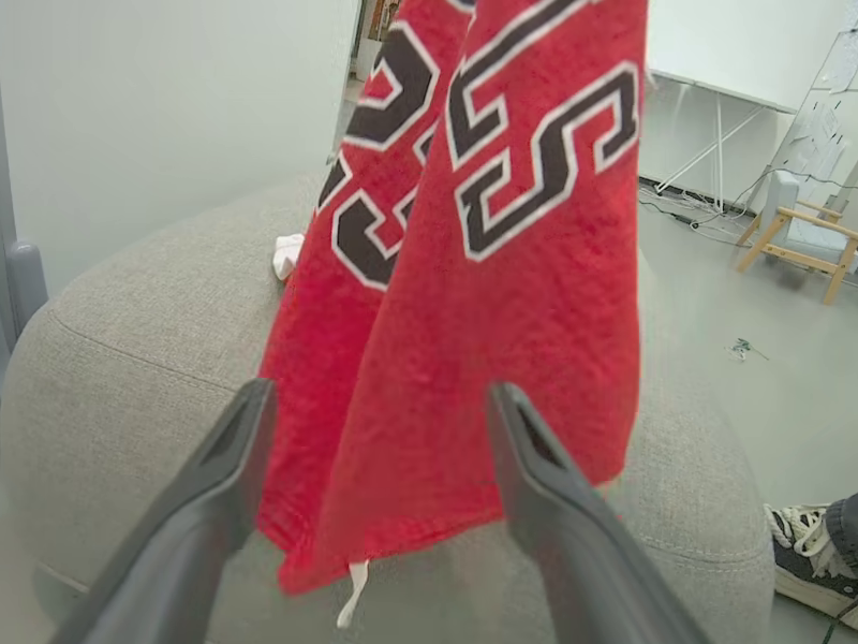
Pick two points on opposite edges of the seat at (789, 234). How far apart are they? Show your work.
Real size: about 41.3 cm
Edge pixels: (756, 218), (849, 263)
Apparent size = sqrt((849 - 756)^2 + (263 - 218)^2) = 103 px
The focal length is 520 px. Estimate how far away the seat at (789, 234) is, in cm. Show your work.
Depth = focal length * real size / apparent size = 520 * 41.3 / 103 = 208.5 cm
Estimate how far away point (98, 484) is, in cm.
33.9
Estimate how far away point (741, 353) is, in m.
1.54
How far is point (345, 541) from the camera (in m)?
0.24
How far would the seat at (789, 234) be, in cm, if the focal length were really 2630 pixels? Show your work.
Depth = focal length * real size / apparent size = 2630 * 41.3 / 103 = 1054.6 cm
